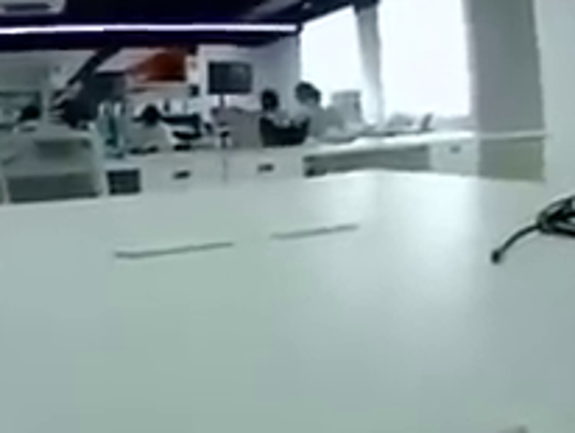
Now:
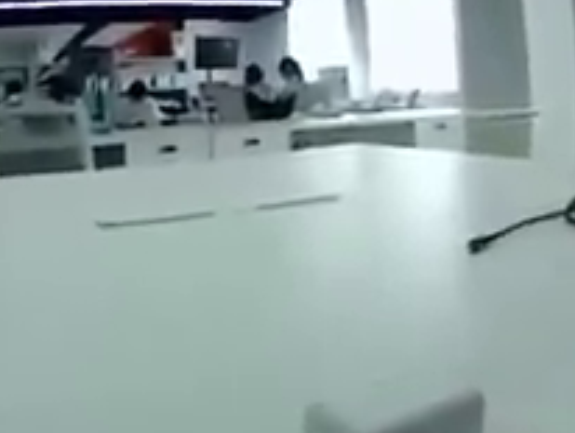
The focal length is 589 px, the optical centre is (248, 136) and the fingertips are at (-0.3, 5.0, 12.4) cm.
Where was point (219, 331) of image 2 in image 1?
[241, 366]
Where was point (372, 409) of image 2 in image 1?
out of view
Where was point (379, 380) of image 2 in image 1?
[414, 418]
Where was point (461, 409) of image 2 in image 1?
out of view
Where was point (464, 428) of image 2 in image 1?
out of view
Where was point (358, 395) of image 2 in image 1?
out of view
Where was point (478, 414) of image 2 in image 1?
out of view
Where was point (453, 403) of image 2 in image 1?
out of view
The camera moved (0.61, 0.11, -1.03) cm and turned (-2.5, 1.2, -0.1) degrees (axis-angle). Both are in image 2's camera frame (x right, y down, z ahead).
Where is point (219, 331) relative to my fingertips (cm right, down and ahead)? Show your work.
Same point in image 1: (241, 366)
Lens distortion: too large to triangulate
Depth ≈ 31.7 cm
Right of the camera ≈ -1.6 cm
Down from the camera ≈ 10.9 cm
Offset = (right, down, depth) − fingertips = (-1.6, 10.9, 31.7) − (-0.3, 5.0, 12.4) = (-1.3, 5.9, 19.3) cm
Between the fingers? no
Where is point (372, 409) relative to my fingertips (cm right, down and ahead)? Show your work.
Same point in image 1: out of view, so can't triangulate
Depth ≈ 15.0 cm
Right of the camera ≈ 3.5 cm
Down from the camera ≈ 7.7 cm
Offset = (right, down, depth) − fingertips = (3.5, 7.7, 15.0) − (-0.3, 5.0, 12.4) = (3.8, 2.7, 2.6) cm
Between the fingers? no
